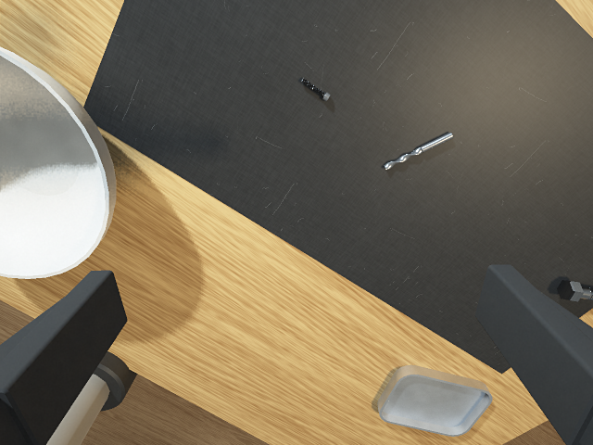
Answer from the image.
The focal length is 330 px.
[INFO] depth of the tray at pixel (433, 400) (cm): 41
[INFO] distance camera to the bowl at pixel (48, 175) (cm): 30
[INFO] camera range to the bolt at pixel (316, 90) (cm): 26
